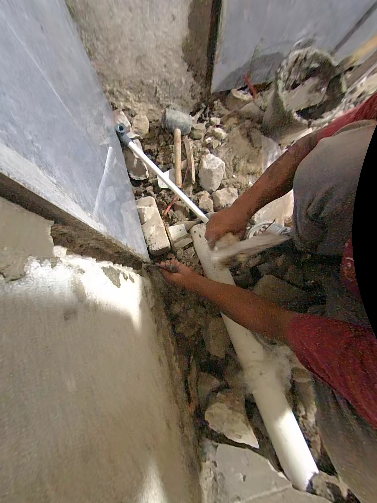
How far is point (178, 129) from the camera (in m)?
0.607
